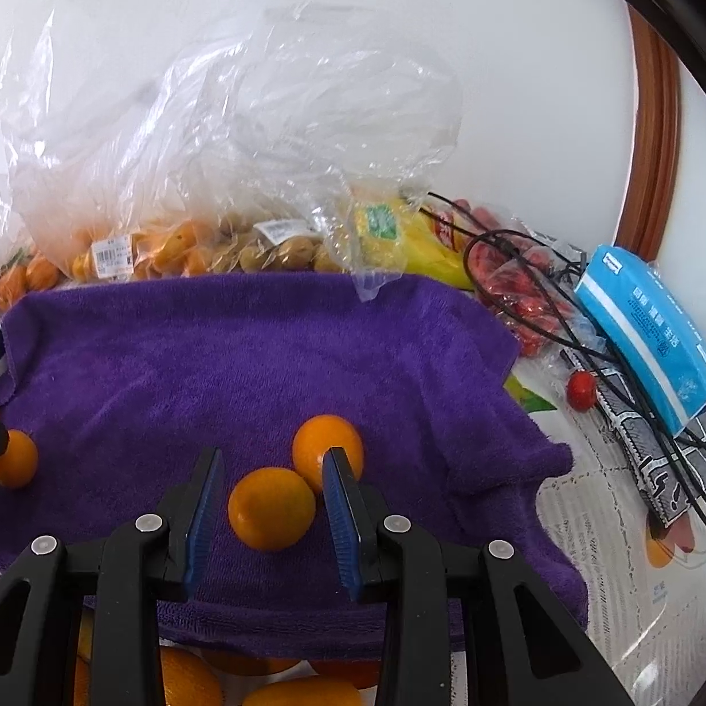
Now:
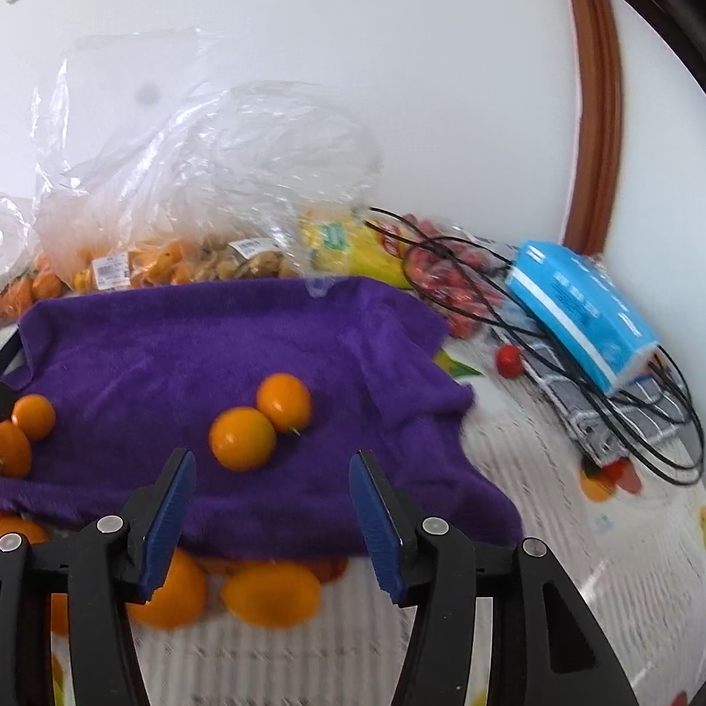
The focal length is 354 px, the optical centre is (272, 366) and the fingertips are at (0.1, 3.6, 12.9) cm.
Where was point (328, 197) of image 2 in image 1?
[382, 172]
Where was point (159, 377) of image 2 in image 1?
[163, 400]
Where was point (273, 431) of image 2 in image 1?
[311, 497]
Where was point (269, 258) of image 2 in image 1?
[303, 244]
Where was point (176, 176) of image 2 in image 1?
[187, 142]
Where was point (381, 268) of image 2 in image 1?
[437, 264]
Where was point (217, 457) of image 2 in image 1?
[235, 530]
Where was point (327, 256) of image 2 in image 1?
[375, 246]
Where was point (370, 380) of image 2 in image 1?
[434, 417]
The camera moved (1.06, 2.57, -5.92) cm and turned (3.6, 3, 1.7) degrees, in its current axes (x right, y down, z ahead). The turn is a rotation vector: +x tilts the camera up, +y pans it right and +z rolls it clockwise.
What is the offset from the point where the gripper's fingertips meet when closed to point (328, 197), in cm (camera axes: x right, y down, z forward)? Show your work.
Match in image 1: (382, 172)
Lens distortion: too large to triangulate
Depth by eye ≈ 26.5 cm
Right of the camera ≈ 4.6 cm
Down from the camera ≈ -13.9 cm
From the fingertips = (right, down, depth) - fingertips = (4.6, -13.9, 26.5) - (0.1, 3.6, 12.9) = (4.5, -17.5, 13.6) cm
Between the fingers? no
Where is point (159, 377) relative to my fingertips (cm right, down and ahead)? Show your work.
Match in image 1: (163, 400)
Lens distortion: small
With the camera's turn undone = (163, 400) rotated by (-3.6, -3, -1.7) degrees = (143, 427)
Parallax in y = 427 - 377 = 50 px
Pixels from centre = 427 - 366 = 61 px
Depth = (focal length × move down - pixels from centre × move ahead) / parallax = (354 × 2.57 - 61 × (-5.92)) / 50 = (909.78 - (-361.12)) / 50 = 1270.9 / 50 = 25.4 cm
Right of the camera ≈ -8.4 cm
Down from the camera ≈ 0.8 cm
From the fingertips = (right, down, depth) - fingertips = (-8.4, 0.8, 25.4) - (0.1, 3.6, 12.9) = (-8.5, -2.8, 12.5) cm
Between the fingers? no
